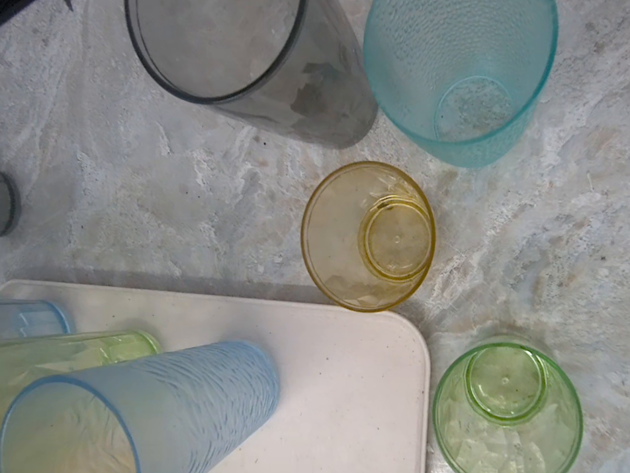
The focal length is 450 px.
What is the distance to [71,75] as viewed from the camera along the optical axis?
432mm

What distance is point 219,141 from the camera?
0.373 metres

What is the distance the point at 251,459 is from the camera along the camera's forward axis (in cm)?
35.0

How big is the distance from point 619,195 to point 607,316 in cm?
7.3

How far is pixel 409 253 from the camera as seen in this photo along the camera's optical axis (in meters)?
0.307

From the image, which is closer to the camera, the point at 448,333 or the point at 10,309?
the point at 448,333

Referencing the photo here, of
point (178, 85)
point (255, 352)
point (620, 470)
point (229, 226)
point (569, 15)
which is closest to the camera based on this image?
point (178, 85)

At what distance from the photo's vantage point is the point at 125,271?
1.332ft

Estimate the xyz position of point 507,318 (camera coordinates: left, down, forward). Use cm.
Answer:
(-12.9, 5.1, 27.6)

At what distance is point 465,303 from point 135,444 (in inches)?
7.91

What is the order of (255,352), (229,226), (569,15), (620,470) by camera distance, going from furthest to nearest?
(229,226), (255,352), (569,15), (620,470)

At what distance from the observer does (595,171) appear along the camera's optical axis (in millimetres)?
258

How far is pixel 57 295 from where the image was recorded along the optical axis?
1.406 ft

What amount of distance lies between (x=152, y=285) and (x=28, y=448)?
15.5 centimetres

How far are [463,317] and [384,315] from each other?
55 mm

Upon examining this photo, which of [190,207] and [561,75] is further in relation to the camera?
[190,207]

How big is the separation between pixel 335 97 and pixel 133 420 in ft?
0.579

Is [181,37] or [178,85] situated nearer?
[178,85]

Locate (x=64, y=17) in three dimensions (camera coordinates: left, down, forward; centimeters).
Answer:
(19.5, -16.2, 43.6)

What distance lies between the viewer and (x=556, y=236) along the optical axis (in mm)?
266

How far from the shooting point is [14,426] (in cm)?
24.8

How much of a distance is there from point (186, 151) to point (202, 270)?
0.286 feet

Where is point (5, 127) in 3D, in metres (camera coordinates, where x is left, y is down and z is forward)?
(0.255, -0.082, 0.460)
